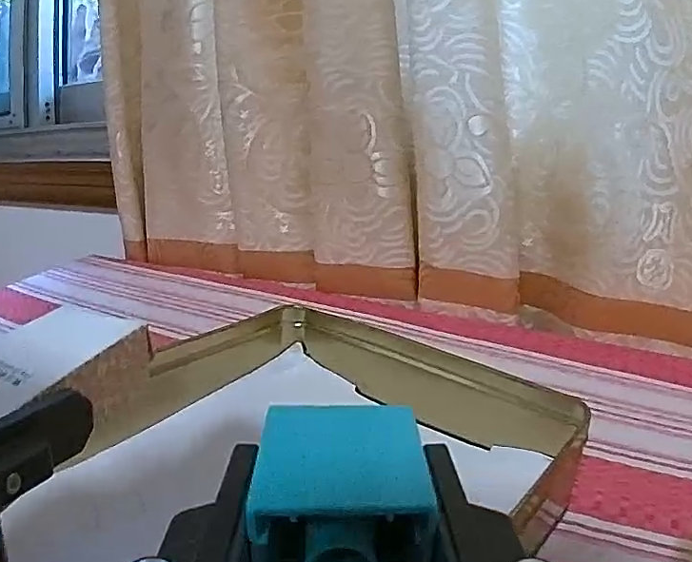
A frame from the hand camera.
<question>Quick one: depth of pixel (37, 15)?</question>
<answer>29.9 in</answer>
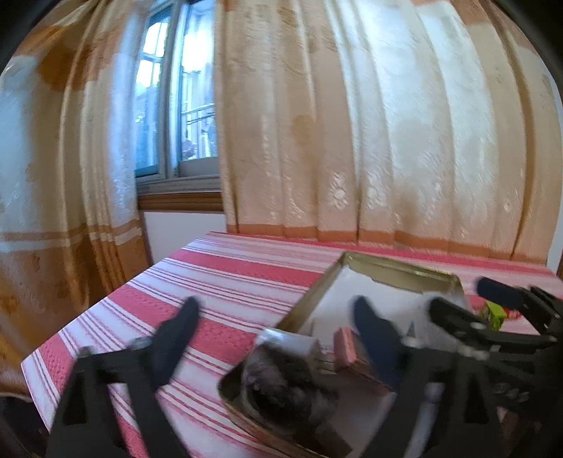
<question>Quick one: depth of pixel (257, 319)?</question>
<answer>10.4 in</answer>
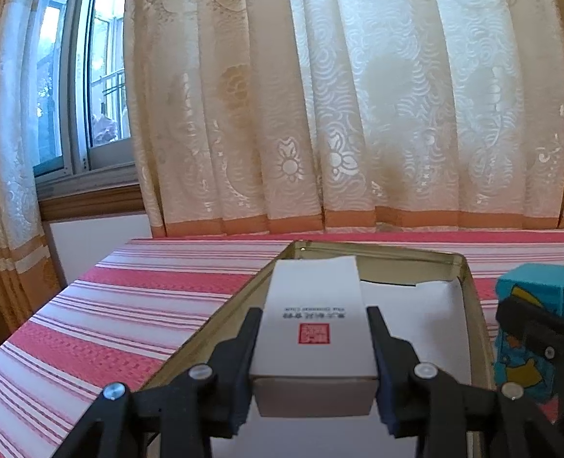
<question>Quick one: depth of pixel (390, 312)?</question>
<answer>10.6 in</answer>
